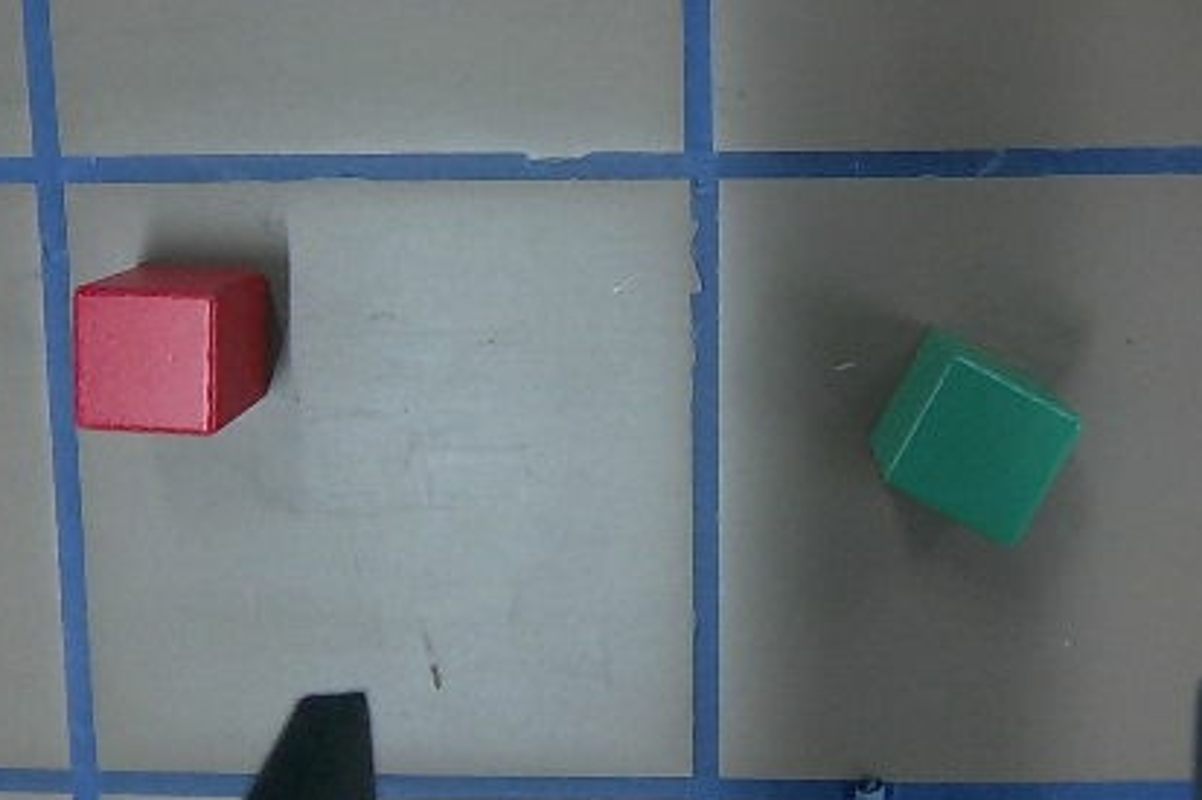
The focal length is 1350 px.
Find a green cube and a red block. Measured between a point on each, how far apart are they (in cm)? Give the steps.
Green cube: pixel (973, 443), depth ≈ 44.3 cm
Red block: pixel (173, 341), depth ≈ 45.0 cm
Gap in the image plane ≈ 26.7 cm
Depth gap = 45.0 − 44.3 = 0.7 cm
Total distance = √(gap in the image plane² + depth gap²) = √(26.7² + 0.7²) = 26.7 cm
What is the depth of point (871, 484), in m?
0.50
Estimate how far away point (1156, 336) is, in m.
0.49
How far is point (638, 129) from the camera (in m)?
0.49
